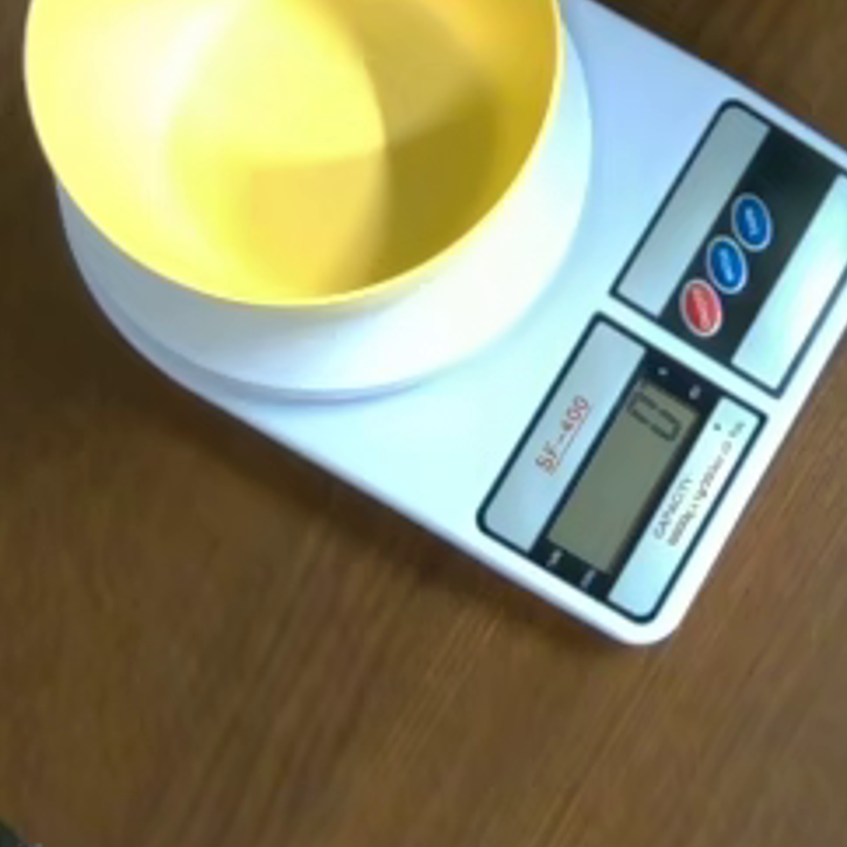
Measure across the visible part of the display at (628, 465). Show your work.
Real span ≈ 5.0 cm
Endpoints: (578, 554), (668, 396)
Apparent span = √((668 − 578)² + (554 − 396)²) = 182 px
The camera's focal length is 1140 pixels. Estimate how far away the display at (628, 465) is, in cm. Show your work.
Distance from the camera = focal length × real span ÷ apparent span = 1140 × 5.0 ÷ 182 = 31.3 cm
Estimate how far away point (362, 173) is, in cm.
29.6
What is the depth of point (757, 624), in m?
0.326
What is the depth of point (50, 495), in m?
0.324
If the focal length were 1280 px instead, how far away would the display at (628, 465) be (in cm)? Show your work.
Distance from the camera = focal length × real span ÷ apparent span = 1280 × 5.0 ÷ 182 = 35.2 cm
